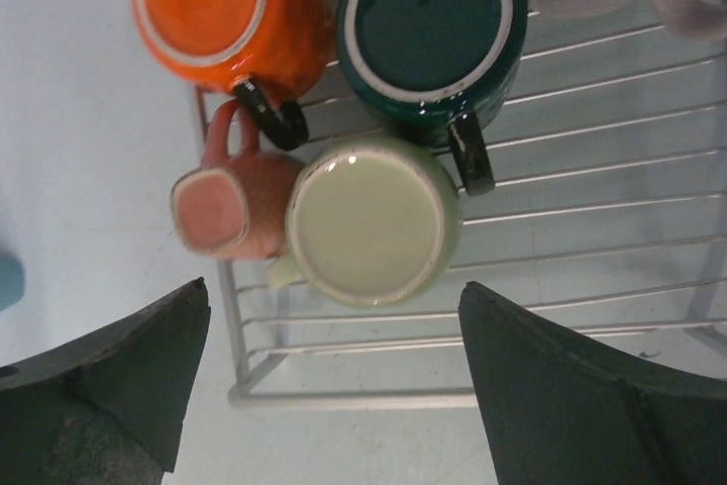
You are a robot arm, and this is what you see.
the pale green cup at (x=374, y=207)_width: 7.8 cm
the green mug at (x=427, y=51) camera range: 18.5 cm
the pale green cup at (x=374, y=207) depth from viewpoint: 19.6 cm
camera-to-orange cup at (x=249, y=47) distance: 20.9 cm
